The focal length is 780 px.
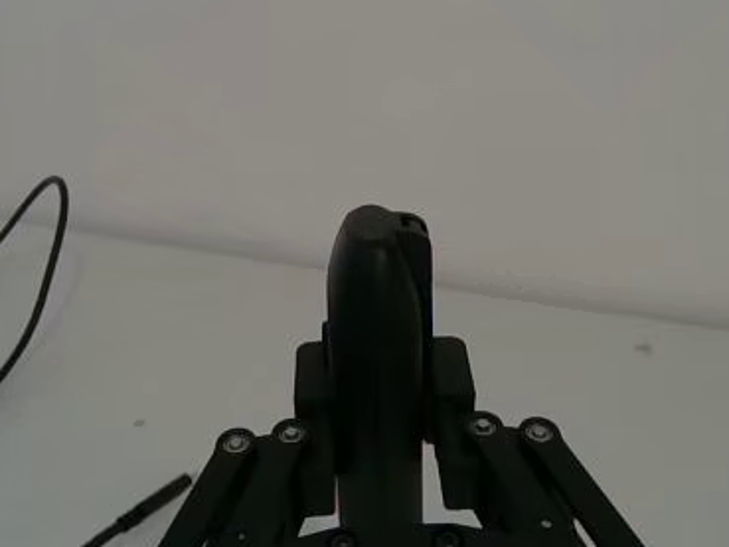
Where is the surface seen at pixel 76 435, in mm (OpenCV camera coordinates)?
(-123, 69, 335)

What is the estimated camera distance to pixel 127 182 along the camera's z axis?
52.2 centimetres

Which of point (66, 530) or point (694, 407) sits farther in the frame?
point (694, 407)

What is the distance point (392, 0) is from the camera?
418 mm

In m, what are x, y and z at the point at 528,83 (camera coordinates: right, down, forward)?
(0.090, -0.104, 0.420)

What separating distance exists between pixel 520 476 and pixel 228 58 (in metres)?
0.378

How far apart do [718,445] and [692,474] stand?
0.081ft

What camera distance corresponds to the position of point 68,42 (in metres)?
0.481

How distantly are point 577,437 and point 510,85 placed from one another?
0.624 feet

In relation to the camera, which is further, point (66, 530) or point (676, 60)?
point (676, 60)

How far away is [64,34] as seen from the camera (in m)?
0.479

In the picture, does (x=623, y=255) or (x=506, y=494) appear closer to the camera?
(x=506, y=494)

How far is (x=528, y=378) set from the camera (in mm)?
386

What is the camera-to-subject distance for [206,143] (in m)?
0.492

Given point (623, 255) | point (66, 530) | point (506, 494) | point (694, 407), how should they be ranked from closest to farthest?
point (506, 494)
point (66, 530)
point (694, 407)
point (623, 255)

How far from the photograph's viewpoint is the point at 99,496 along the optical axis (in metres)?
0.312

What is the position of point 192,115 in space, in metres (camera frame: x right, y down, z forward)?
(-0.109, -0.101, 0.485)

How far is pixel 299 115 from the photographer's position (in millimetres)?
467

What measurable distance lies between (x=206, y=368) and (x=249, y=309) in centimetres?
4.9

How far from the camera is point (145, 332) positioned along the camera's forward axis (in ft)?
1.285

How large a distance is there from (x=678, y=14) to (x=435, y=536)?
344 mm

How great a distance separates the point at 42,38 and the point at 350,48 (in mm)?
206

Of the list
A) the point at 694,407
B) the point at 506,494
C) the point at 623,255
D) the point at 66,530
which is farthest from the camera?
the point at 623,255
